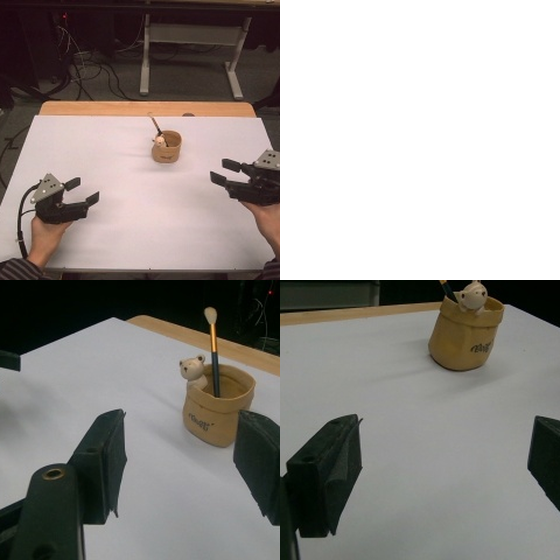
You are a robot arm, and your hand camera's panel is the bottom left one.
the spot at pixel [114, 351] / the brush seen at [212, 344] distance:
27.6 centimetres
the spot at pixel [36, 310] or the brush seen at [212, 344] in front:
the brush seen at [212, 344]
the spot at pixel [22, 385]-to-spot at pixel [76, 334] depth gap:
14.8 centimetres
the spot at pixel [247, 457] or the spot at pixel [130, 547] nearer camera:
the spot at pixel [247, 457]
